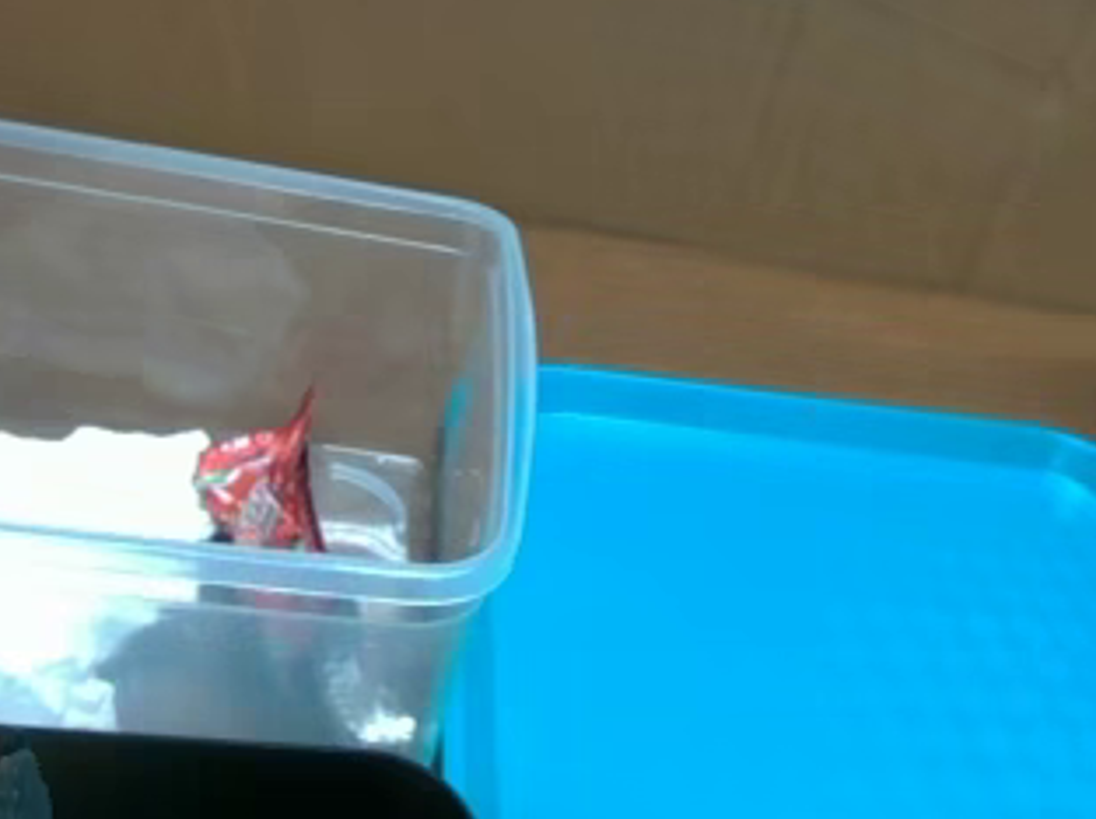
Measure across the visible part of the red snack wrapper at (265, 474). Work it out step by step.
Real size ~ 3.6 cm
Edge pixels: (194, 479), (309, 471)
Size in the image = sqrt((309 - 194)**2 + (479 - 471)**2) = 115 px
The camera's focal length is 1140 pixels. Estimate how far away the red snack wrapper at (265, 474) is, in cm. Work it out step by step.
Depth = focal length * real size / size in the image = 1140 * 3.6 / 115 = 35.7 cm
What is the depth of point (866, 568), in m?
0.413
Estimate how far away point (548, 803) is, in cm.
29.5
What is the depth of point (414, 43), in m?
0.573
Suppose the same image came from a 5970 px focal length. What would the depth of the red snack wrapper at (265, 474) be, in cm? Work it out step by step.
Depth = focal length * real size / size in the image = 5970 * 3.6 / 115 = 186.9 cm
